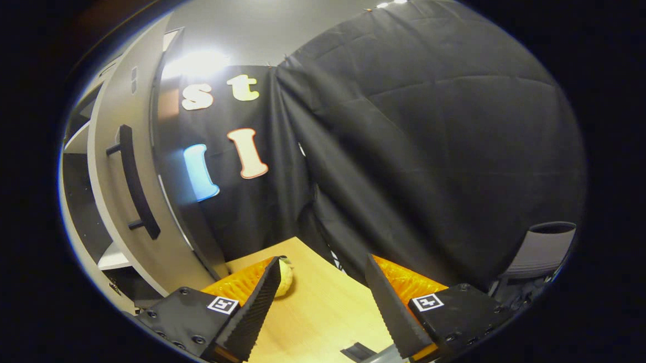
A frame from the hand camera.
Question: Taking depth into account, what's the distance between the point at (326, 76) and the point at (349, 246)? A rough figure will do.
Answer: 1022 mm

Question: Identify the one closer to the camera: the point at (235, 298) or the point at (291, 70).
Answer: the point at (235, 298)

Question: Compute the depth difference, the point at (349, 246) minus the point at (217, 161). A rough figure will do.
Answer: 168 mm

Question: What's the range from the camera to the point at (326, 76)? A rough figure will do.
Answer: 735 mm

Question: What is the depth value of the point at (293, 107)? A rough figure will do.
Answer: 976 mm

Question: If I drew a straight line from the point at (232, 75) to the point at (235, 298), how long would it be? A rough figure will do.
Answer: 1281 mm

